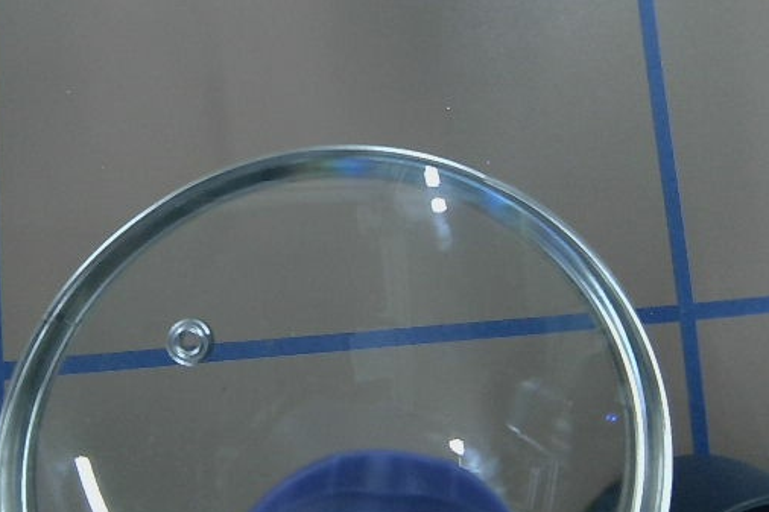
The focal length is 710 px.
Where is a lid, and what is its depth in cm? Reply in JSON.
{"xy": [312, 306], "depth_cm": 39.7}
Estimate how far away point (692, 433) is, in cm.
41.9
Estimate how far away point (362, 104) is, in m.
0.417
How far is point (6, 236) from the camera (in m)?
0.397
